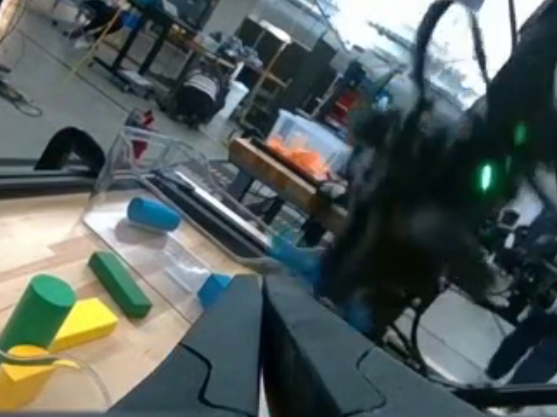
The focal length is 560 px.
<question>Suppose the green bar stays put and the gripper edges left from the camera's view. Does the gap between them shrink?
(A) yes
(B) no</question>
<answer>(A)</answer>
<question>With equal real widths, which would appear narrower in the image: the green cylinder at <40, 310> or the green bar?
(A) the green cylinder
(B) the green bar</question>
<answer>(B)</answer>
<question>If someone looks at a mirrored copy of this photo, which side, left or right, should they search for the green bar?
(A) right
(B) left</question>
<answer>(A)</answer>
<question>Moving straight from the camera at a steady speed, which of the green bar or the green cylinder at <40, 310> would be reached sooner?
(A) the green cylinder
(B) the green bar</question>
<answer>(A)</answer>
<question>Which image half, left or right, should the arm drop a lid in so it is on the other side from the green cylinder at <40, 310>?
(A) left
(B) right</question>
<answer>(B)</answer>
